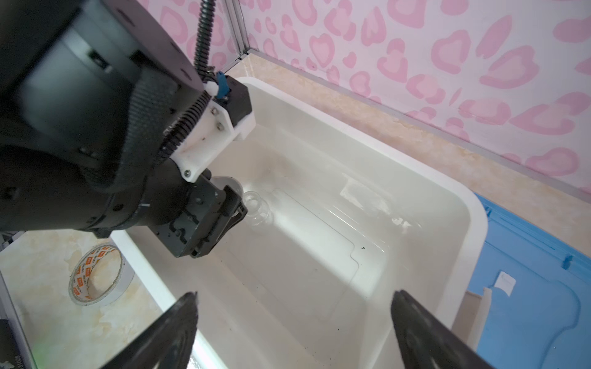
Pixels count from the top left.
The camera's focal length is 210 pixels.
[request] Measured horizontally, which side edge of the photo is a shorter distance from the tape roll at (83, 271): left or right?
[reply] left
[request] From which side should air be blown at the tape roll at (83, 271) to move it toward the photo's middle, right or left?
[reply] left
